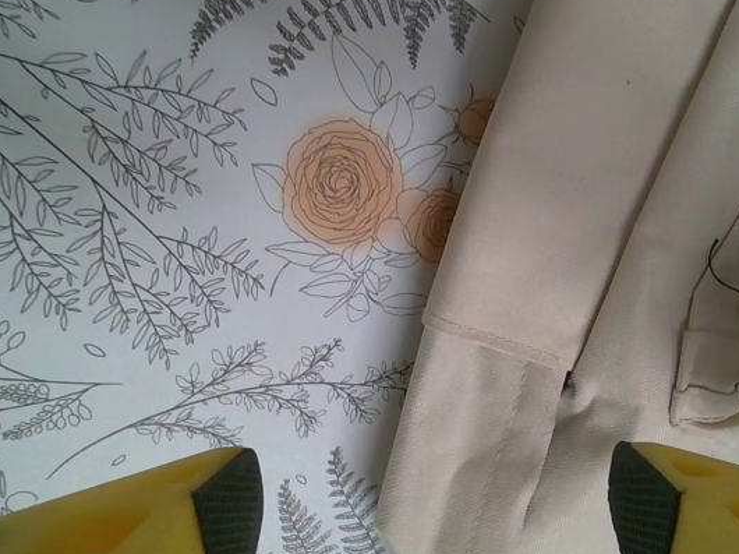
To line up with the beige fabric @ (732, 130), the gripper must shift right.
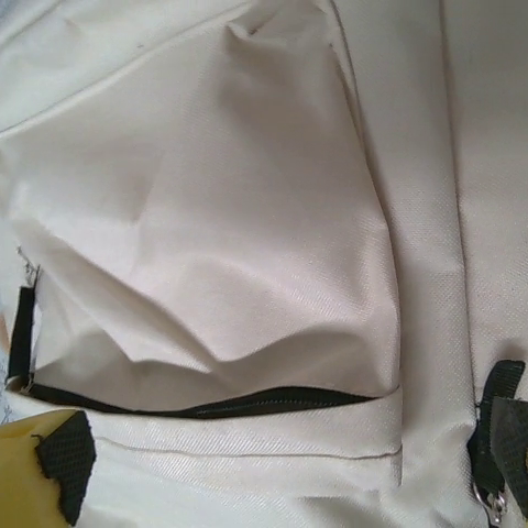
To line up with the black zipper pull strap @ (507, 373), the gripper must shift right.
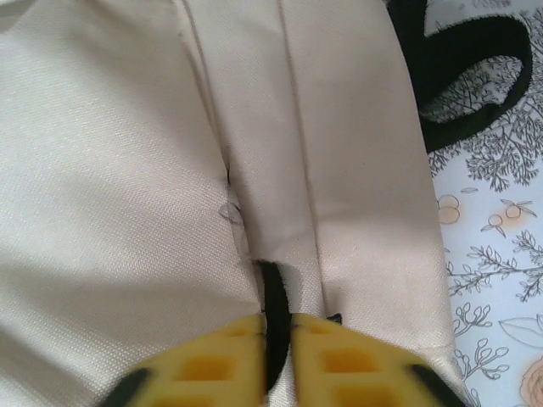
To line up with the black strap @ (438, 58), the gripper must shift right.
